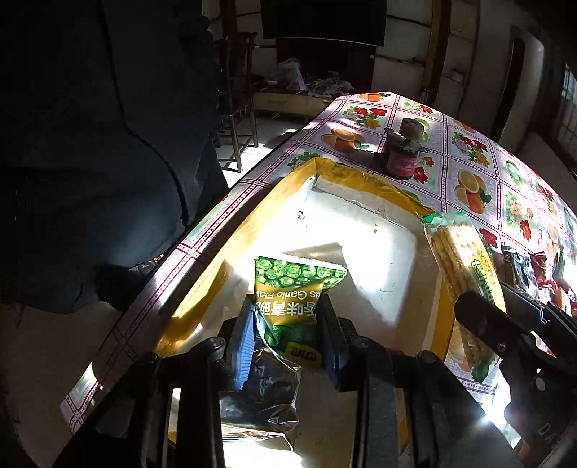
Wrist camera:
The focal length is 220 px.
**Distance of the spot at (x=460, y=154) from camera < 30 inches?**
Yes

**Distance of the green pea snack bag at (x=294, y=288) from camera < 3 inches?**
No

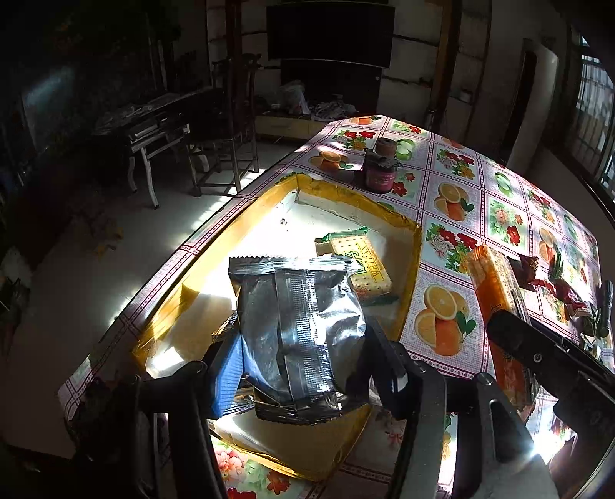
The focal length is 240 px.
**Distance of the worktop at (x=454, y=180) from camera < 32 inches?**
Yes

**Distance of the dark jar at (x=381, y=173) from camera < 8 inches?**
No

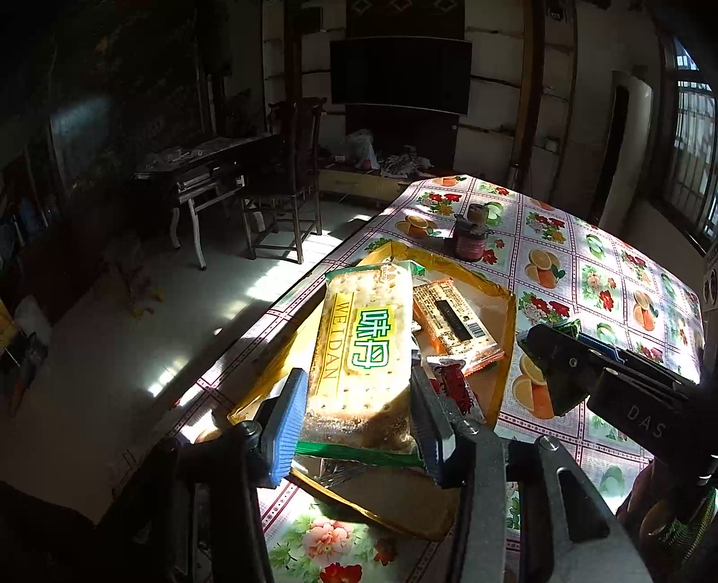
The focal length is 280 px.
**Distance of the shallow yellow cardboard tray at (x=505, y=359) from camera < 20 inches?**
Yes

**Distance of the spot at (x=342, y=205) from camera < 60 inches?**
No

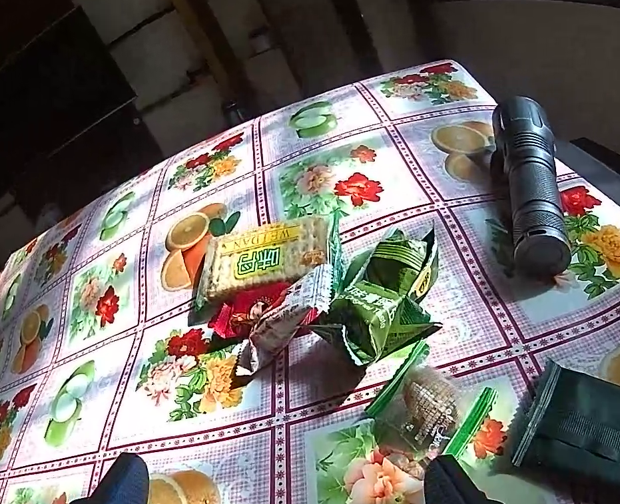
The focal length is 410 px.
**Distance of the red-white pack at (x=284, y=320) from camera < 4 inches?**
No

**Distance of the cracker pack at (x=264, y=266) from camera < 8 inches?**
No

